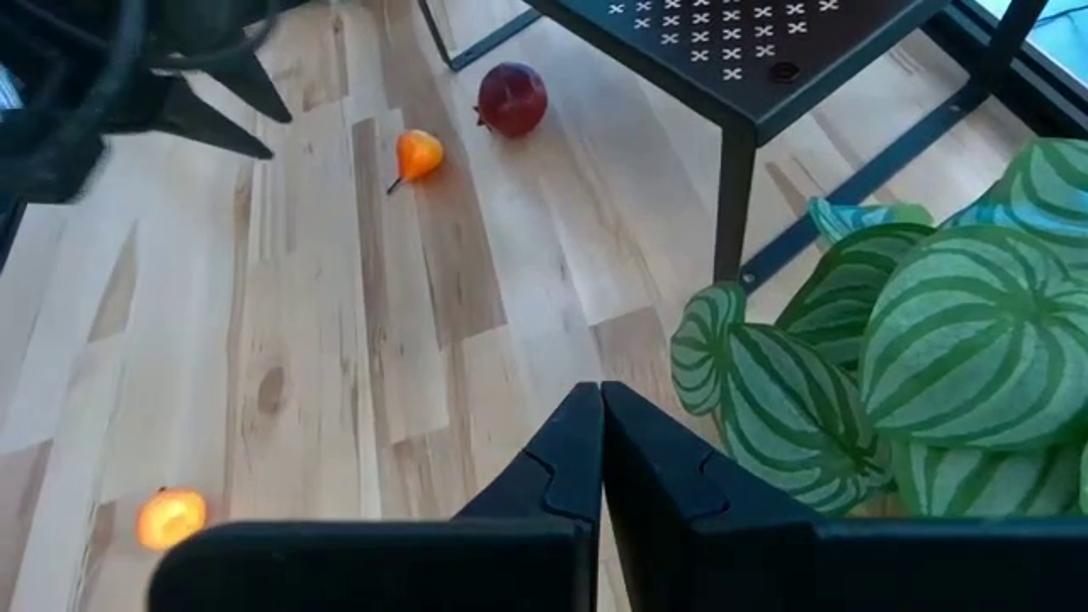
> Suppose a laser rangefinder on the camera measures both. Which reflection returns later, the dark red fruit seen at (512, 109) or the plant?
The dark red fruit.
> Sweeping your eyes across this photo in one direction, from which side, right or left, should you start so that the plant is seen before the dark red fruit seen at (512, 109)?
Right.
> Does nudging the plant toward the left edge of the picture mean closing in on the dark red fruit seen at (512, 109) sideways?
Yes.
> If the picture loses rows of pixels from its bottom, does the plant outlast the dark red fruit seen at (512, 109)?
No.
